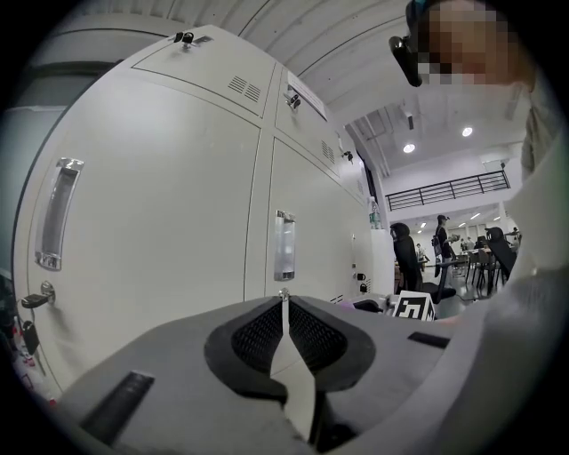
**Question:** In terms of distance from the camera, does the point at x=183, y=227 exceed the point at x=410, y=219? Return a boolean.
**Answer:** False

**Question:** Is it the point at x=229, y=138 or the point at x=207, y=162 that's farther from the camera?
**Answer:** point at x=229, y=138

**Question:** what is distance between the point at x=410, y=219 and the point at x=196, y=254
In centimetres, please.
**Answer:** 697.7

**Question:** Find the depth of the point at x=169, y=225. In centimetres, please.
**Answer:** 11.0

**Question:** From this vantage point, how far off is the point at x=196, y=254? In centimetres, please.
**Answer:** 12.4

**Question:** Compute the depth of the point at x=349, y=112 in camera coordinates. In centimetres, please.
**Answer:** 115.6

